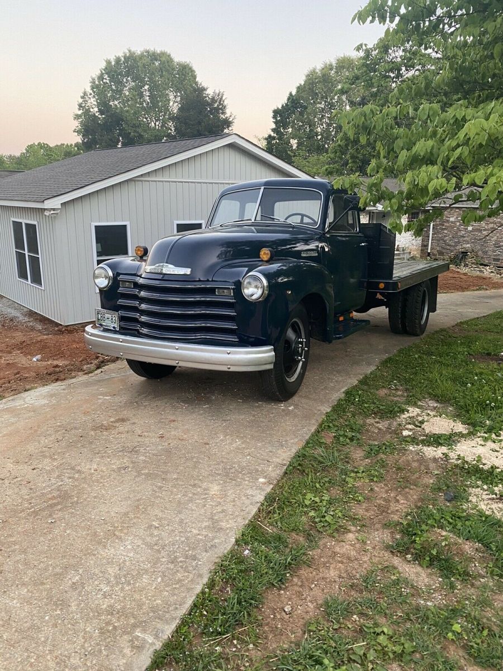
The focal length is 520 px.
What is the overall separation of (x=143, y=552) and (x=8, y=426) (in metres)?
2.70

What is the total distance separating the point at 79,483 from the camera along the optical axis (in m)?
3.94

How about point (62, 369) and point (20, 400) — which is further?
point (62, 369)

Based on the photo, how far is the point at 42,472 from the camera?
4.14 meters

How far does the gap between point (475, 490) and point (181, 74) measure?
233 feet

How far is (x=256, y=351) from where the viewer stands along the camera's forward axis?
4641mm

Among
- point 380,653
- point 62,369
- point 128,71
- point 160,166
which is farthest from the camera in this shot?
point 128,71

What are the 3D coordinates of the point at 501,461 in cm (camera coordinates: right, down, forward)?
(205, 103, 429)

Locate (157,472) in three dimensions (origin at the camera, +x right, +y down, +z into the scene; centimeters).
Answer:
(-73, 107, 407)

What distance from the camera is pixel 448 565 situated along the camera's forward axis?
3.03m

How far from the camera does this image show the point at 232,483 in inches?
154

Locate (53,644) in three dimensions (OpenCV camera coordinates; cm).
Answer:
(-94, 147, 248)

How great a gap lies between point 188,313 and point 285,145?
4870 cm

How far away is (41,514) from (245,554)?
4.78 ft

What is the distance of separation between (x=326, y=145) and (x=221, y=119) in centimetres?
1130

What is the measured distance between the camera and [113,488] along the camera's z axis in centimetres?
386

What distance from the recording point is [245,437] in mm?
4695

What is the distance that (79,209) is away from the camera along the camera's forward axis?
406 inches

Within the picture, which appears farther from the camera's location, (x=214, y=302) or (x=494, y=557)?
(x=214, y=302)

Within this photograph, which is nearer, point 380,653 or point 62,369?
point 380,653

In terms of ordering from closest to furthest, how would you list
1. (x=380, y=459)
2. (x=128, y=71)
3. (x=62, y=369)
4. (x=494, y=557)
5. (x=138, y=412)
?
(x=494, y=557)
(x=380, y=459)
(x=138, y=412)
(x=62, y=369)
(x=128, y=71)

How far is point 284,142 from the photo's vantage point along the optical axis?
5044 cm

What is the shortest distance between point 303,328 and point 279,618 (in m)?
3.23
